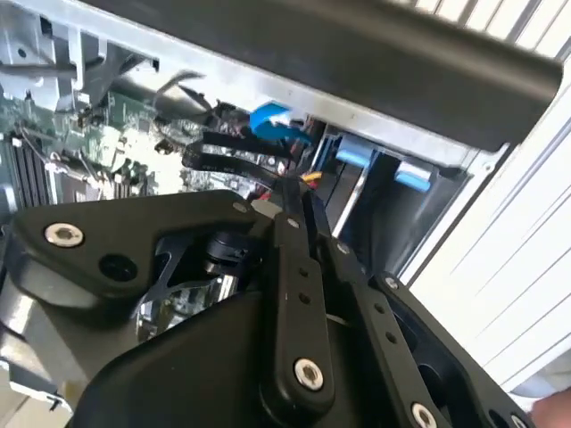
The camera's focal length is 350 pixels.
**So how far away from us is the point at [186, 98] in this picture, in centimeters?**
33.7 cm

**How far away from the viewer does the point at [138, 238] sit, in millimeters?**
78 mm

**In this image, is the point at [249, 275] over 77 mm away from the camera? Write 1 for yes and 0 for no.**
1

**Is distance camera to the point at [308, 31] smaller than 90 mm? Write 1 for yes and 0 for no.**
0

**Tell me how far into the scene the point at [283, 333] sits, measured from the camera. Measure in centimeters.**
6.9 cm

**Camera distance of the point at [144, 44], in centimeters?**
15.2 cm

